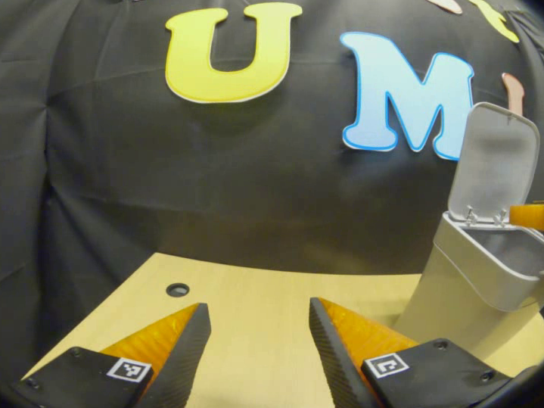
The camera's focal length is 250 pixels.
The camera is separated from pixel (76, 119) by 19.3 in.
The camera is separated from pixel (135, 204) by 22.0 in.
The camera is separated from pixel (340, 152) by 18.8 in.
